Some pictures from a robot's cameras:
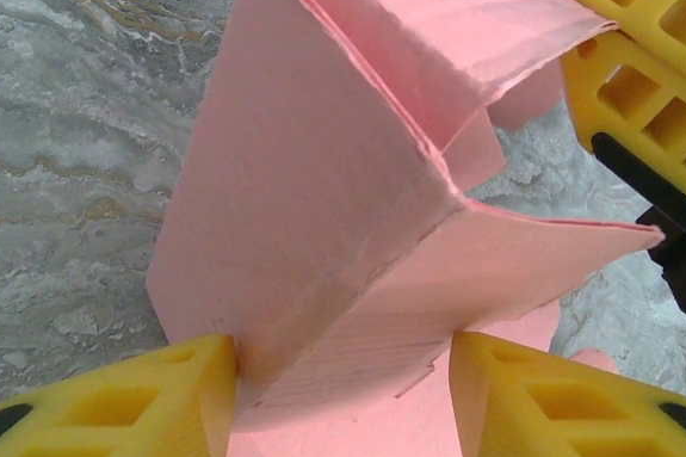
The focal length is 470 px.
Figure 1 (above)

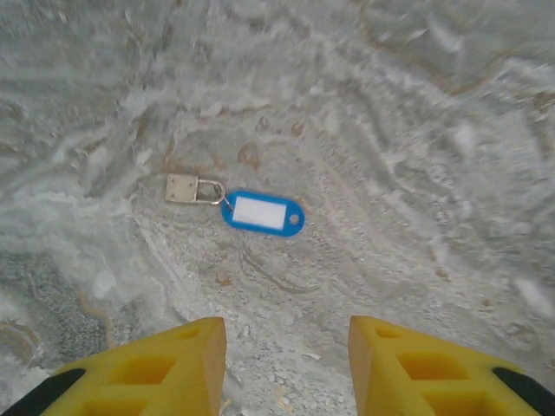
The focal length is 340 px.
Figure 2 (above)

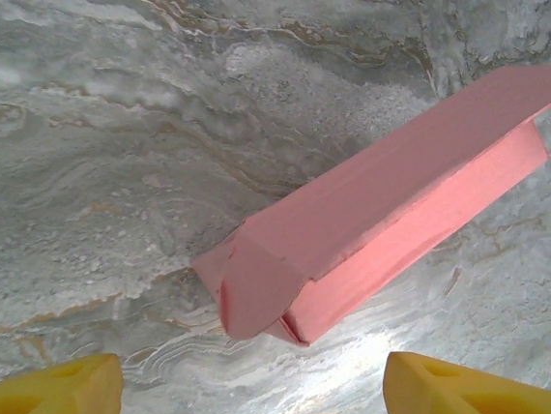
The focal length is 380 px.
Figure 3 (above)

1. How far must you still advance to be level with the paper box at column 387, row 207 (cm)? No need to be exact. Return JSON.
{"result_cm": 4}
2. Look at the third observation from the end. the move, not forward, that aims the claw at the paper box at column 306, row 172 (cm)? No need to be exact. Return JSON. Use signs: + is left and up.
{"left_cm": 1, "up_cm": 5}
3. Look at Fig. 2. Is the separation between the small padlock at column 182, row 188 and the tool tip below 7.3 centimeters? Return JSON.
{"result": false}
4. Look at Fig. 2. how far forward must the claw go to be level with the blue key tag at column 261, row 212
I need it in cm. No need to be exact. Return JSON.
{"result_cm": 11}
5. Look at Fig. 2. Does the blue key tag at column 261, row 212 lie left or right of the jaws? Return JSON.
{"result": "left"}
